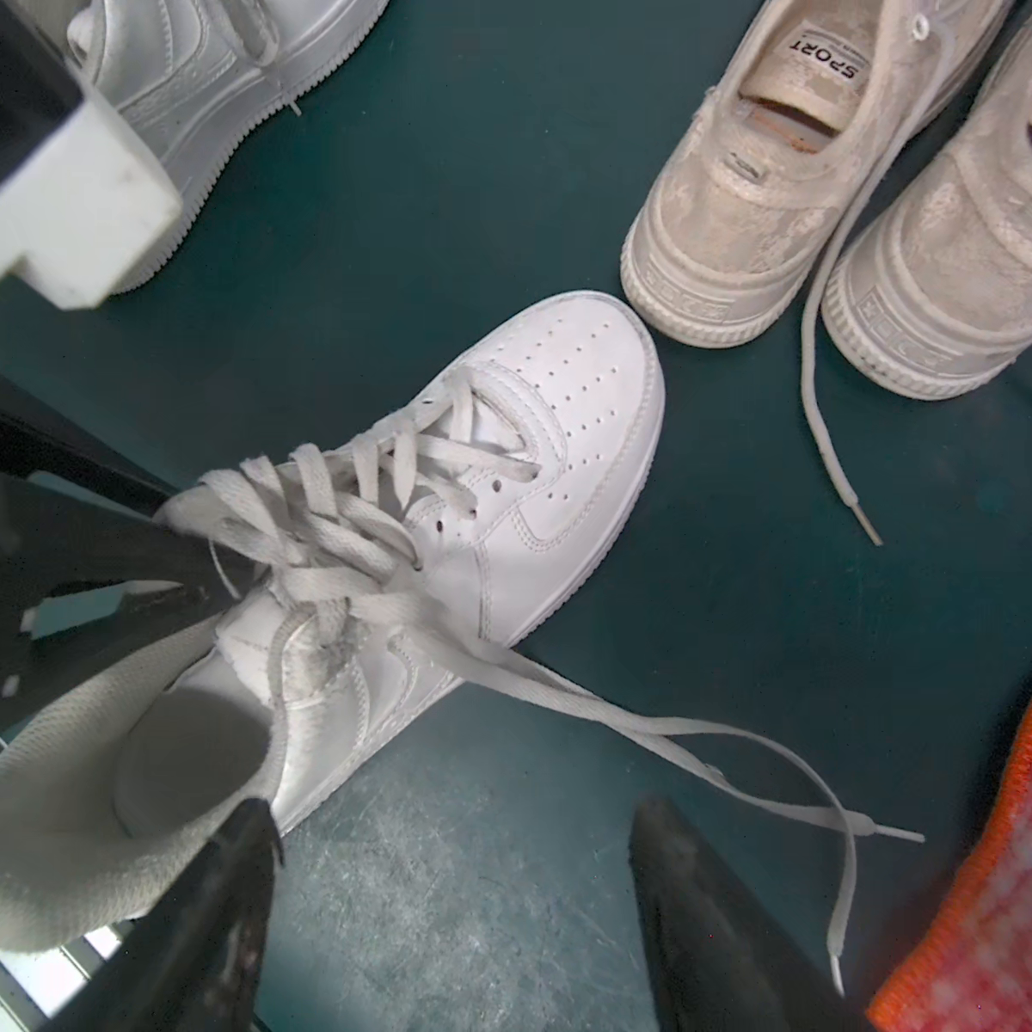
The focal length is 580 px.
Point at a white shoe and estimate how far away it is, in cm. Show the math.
Pixel: (834, 76)
Edge pixels: (723, 77), (863, 188)
Span in pixels = √((863 - 723)² + (188 - 77)²) = 179 px
Physical span ≈ 6.9 cm
Depth = focal length × physical span / span in pixels = 580 × 6.9 / 179 = 22.4 cm
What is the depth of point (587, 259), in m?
0.299
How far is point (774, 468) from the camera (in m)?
0.264
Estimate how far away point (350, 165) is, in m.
0.331
